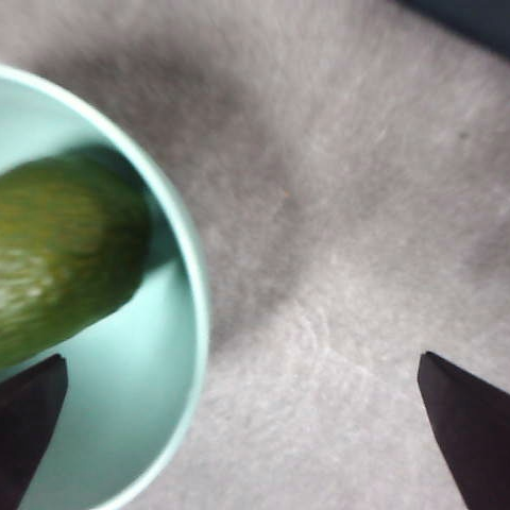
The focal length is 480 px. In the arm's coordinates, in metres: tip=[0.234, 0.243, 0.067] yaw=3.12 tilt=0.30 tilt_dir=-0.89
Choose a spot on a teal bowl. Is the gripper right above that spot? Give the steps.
Teal bowl: at (193, 288)
Where the gripper would land: (269, 319)
Error right in the image ≈ -0.011 m
Error up in the image ≈ 0.023 m
Image right, in the arm's axes = (cos(yaw), sin(yaw)) = (cos(3.12), sin(3.12)) = (-1.000, 0.022)
Image up, in the arm's axes = (-sin(yaw), cos(yaw)) = (-0.022, -1.000)
Move = error right × image right + error up × image up = -0.011 × (-1.000, 0.022) + 0.023 × (-0.022, -1.000) = (0.010, -0.023) m
New position = tip + move = (0.234, 0.243) + (0.010, -0.023) = (0.244, 0.220) m
Distance to move = √(0.010² + (-0.023)²) = 0.025 m
Lined up (within 0.02 m)? 0.025 ≥ 0.02, so no
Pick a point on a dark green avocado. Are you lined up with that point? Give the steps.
Dark green avocado: at (21, 275)
Where the gripper would land: (269, 319)
Error right in the image ≈ -0.056 m
Error up in the image ≈ 0.024 m
Image right, in the arm's axes = (cos(yaw), sin(yaw)) = (cos(3.12), sin(3.12)) = (-1.000, 0.022)
Image up, in the arm's axes = (-sin(yaw), cos(yaw)) = (-0.022, -1.000)
Move = error right × image right + error up × image up = -0.056 × (-1.000, 0.022) + 0.024 × (-0.022, -1.000) = (0.055, -0.025) m
New position = tip + move = (0.234, 0.243) + (0.055, -0.025) = (0.289, 0.218) m
Distance to move = √(0.055² + (-0.025)²) = 0.060 m
Lined up (within 0.02 m)? 0.060 ≥ 0.02, so no
